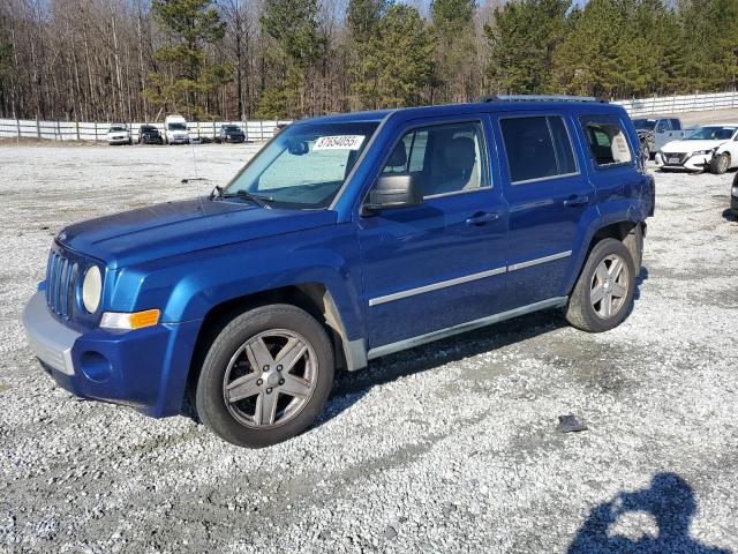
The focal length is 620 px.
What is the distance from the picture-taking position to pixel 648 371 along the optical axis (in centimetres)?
461

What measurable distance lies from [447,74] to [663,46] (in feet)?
87.1

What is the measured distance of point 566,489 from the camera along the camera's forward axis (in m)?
3.18

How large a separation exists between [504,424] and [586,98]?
3176mm

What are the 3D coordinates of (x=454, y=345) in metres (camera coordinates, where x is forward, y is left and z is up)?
(5.16, -0.72, -0.57)

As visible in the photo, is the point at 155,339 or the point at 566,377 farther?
the point at 566,377

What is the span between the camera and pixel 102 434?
3801 millimetres

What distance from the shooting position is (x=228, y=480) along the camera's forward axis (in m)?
3.31

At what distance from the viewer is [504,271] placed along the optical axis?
14.7 ft

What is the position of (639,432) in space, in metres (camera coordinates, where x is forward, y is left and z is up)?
(3.74, -1.63, -0.94)

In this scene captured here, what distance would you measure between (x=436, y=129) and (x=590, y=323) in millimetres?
2262

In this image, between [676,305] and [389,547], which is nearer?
[389,547]

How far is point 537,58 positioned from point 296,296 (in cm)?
6786

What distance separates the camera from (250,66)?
252ft

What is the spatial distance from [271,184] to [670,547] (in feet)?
10.8

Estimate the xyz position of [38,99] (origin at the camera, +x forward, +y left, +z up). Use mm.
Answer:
(70438, 37613, 20152)

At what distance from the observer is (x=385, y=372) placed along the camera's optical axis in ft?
15.3

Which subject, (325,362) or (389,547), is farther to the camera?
(325,362)

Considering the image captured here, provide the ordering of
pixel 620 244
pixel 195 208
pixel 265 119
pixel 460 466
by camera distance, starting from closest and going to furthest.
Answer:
1. pixel 460 466
2. pixel 195 208
3. pixel 620 244
4. pixel 265 119

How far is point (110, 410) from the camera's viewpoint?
4105 mm

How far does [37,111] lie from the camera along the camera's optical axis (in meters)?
70.2

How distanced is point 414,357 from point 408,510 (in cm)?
198

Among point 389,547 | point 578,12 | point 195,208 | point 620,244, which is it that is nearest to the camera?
point 389,547
